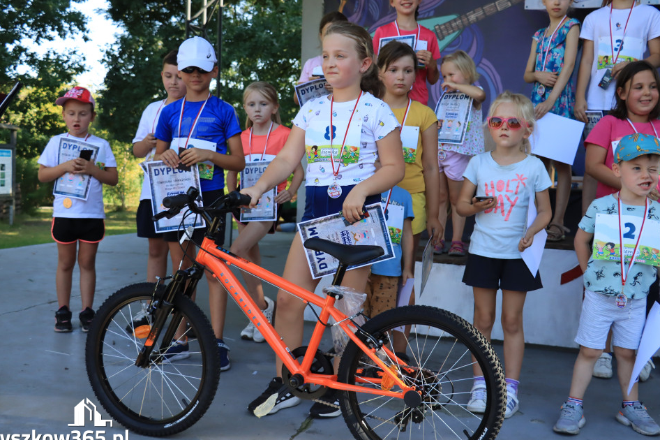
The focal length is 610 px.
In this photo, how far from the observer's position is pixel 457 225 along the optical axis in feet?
15.5

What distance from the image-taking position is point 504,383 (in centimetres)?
233

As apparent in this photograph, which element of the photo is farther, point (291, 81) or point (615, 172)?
point (291, 81)

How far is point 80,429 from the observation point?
2807 millimetres

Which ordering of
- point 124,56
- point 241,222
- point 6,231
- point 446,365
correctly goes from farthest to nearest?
point 124,56
point 6,231
point 241,222
point 446,365

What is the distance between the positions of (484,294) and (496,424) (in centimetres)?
97

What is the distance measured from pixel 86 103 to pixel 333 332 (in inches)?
114

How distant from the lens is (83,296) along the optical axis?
4.46m

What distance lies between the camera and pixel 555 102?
4.51 metres

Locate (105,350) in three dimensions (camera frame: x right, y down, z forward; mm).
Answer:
(-1087, 632, 2961)

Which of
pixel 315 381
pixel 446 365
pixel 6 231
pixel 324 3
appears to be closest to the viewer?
pixel 315 381

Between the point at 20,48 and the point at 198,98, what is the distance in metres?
15.3

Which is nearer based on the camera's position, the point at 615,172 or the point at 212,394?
the point at 212,394

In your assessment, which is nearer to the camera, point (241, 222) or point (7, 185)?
point (241, 222)

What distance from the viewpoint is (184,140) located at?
143 inches

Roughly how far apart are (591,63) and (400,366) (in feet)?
9.64

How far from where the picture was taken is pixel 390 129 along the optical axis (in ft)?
8.88

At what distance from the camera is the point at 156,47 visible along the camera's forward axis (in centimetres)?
1739

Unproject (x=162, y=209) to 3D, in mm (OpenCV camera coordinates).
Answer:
(-1003, -65, 3661)

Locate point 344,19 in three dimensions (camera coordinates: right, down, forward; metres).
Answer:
(0.10, -1.44, 4.38)

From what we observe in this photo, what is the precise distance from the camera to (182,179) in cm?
353

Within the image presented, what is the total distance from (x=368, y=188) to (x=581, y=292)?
2437 millimetres

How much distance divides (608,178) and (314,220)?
1909mm
